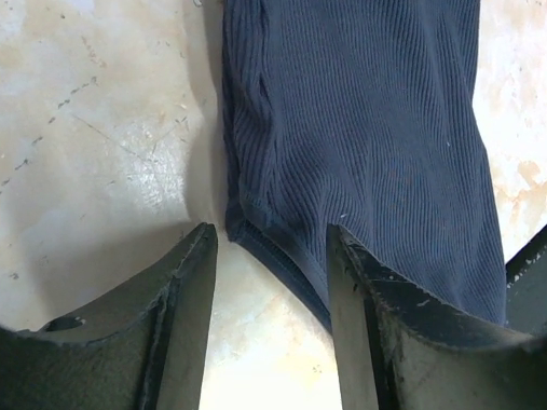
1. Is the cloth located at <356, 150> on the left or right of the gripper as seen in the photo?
The cloth located at <356, 150>? right.
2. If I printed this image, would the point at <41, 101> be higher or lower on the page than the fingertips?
The point at <41, 101> is higher in the image.
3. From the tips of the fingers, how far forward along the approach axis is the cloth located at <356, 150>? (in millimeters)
Looks like 46 mm.
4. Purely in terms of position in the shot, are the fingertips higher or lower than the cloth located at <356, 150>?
The fingertips are lower in the shot.
